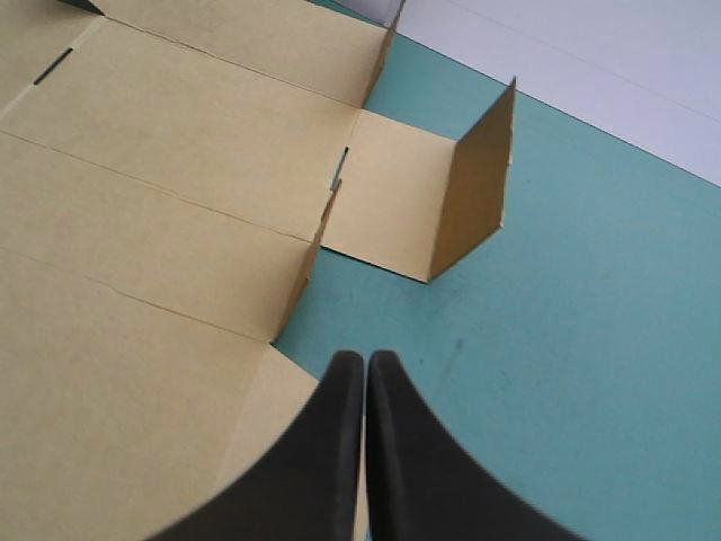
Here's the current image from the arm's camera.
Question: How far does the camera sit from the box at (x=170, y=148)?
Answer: I'd say 19.5in.

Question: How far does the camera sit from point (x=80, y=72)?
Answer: I'd say 20.6in.

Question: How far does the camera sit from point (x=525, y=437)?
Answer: I'd say 16.3in.

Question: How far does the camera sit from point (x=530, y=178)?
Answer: I'd say 22.7in.

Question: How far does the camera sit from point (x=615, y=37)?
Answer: I'd say 31.0in.

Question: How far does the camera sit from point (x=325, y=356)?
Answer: I'd say 16.3in.

